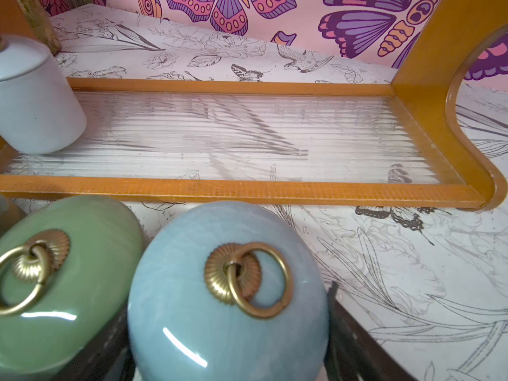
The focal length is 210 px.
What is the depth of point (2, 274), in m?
0.088
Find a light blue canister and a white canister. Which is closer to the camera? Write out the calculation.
Light blue canister: at (198, 337), depth ≈ 6.4 cm
White canister: at (3, 73), depth ≈ 16.3 cm
Depths: 6.4 < 16.3
Closer to the camera: light blue canister
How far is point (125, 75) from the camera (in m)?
0.354
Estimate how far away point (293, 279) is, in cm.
7.7
